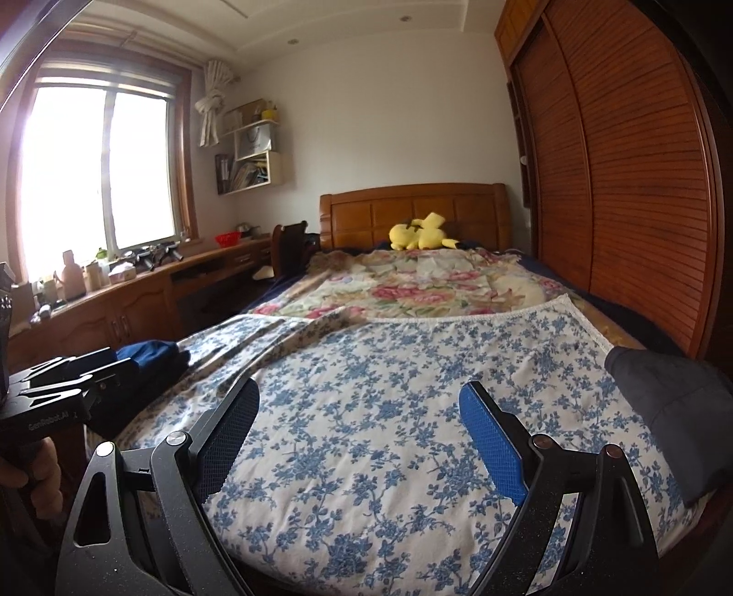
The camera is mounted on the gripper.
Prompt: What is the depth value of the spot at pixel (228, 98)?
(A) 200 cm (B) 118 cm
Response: A

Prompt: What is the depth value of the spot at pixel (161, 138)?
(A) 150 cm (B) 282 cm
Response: A

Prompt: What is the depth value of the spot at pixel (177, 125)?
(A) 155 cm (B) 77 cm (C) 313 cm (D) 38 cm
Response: A

